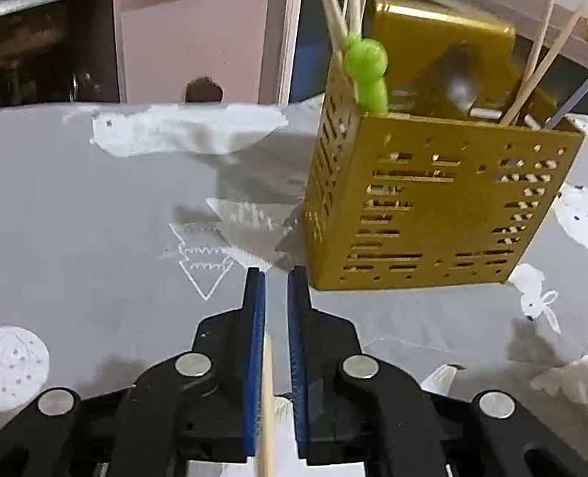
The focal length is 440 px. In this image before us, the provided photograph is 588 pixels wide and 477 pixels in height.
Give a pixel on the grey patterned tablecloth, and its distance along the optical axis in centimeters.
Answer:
(26, 219), 27.8 centimeters

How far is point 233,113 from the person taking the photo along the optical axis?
1.301 ft

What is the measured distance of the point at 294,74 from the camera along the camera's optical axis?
146.6 centimetres

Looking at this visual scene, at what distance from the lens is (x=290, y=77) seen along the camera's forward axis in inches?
57.32

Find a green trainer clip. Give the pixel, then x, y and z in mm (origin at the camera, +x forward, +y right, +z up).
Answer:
(368, 73), at (179, 33, 70)

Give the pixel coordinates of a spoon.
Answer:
(460, 84)

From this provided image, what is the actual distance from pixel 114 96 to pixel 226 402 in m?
1.142

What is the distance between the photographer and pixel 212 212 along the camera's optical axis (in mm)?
314

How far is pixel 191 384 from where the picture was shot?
73mm

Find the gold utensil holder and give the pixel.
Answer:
(432, 205)

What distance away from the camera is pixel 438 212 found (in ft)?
0.801

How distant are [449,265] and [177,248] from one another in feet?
0.595

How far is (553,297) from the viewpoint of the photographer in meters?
0.296

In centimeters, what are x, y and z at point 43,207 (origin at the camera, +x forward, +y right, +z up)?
(28.9, -18.5, 1.8)

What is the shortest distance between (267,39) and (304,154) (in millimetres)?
1125

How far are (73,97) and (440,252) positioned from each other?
128.2cm

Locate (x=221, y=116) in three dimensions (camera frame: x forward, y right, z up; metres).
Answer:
(0.391, -0.067, 0.112)

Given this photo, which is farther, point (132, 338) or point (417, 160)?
point (132, 338)

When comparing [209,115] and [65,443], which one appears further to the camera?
[209,115]

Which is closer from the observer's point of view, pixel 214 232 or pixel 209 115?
pixel 214 232

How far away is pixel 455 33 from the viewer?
24.0 cm
